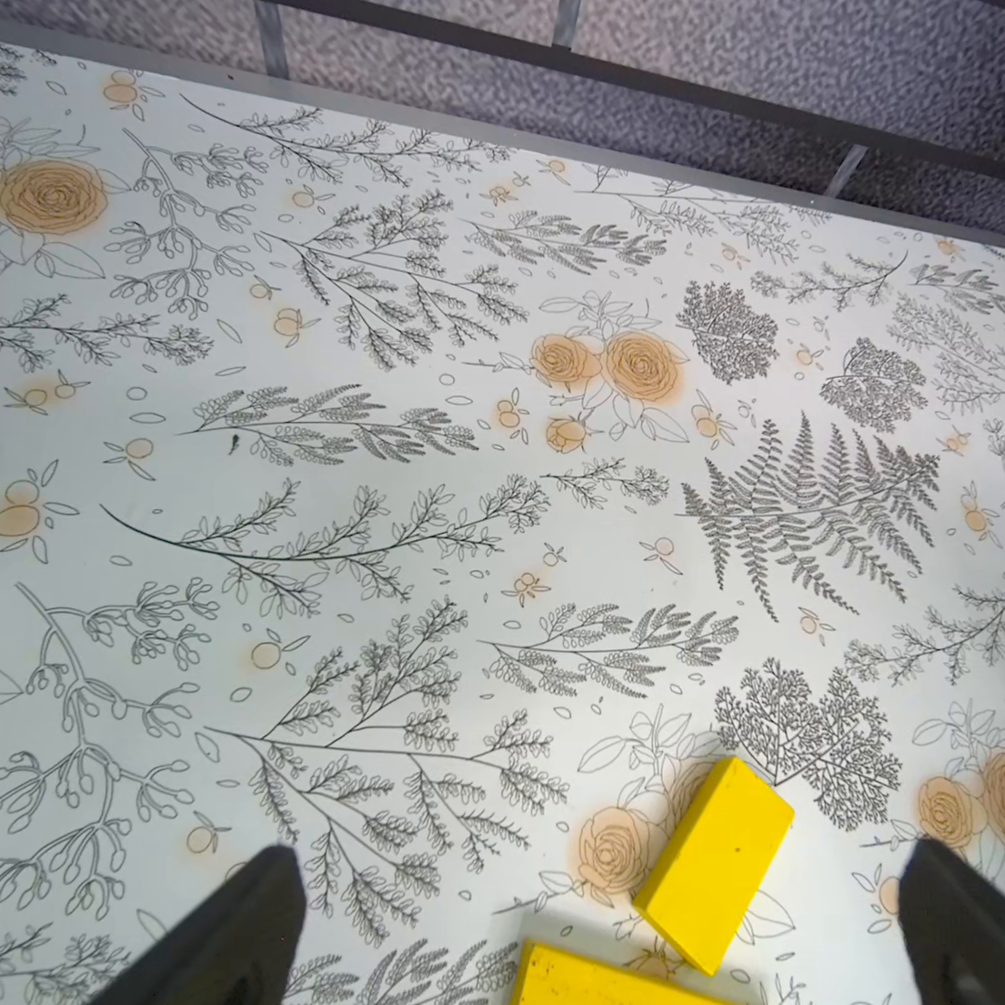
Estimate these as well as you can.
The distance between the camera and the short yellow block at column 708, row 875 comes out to 214 mm.
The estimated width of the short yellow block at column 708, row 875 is 34 mm.
